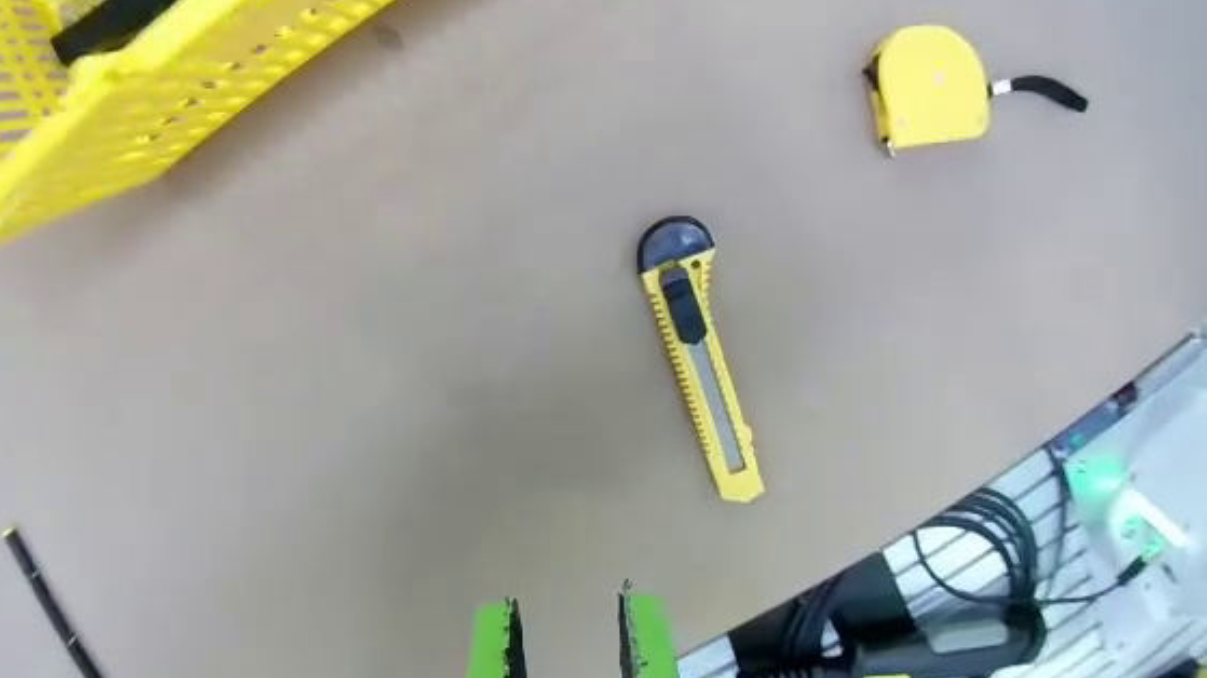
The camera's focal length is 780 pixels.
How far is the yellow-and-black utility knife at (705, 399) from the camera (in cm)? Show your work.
Real span ≈ 14.3 cm
Opposite edges: (668, 218), (726, 499)
Span in pixels = sqrt((726 - 668)^2 + (499 - 218)^2) = 287 px
Distance from the camera = focal length * real span / span in pixels = 780 * 14.3 / 287 = 38.9 cm
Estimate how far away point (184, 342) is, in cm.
39.5
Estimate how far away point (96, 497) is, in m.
0.428
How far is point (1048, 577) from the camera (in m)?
0.538
